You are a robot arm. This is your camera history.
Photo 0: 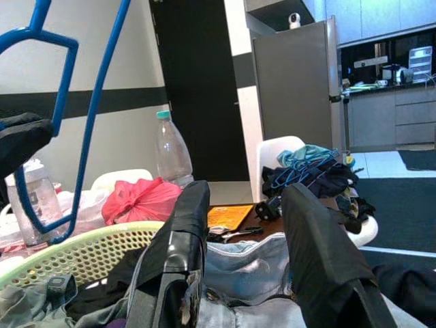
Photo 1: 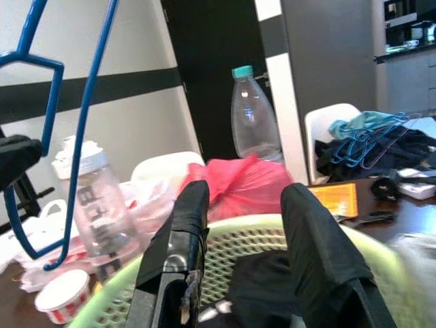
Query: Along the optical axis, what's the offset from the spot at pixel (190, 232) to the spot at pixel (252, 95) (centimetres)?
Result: 37.8
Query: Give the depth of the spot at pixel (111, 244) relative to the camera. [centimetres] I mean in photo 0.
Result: 44.6
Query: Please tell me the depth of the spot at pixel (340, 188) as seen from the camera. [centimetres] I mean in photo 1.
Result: 50.1
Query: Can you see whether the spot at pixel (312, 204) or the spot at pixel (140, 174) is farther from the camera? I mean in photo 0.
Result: spot at pixel (140, 174)
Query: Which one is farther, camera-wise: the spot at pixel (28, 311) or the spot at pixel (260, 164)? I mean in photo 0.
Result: spot at pixel (260, 164)
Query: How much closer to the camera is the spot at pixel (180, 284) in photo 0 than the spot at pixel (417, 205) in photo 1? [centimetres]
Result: 33.7
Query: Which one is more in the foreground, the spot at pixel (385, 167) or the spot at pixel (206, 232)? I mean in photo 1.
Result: spot at pixel (206, 232)
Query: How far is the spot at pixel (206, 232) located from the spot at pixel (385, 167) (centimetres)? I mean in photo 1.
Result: 95.4
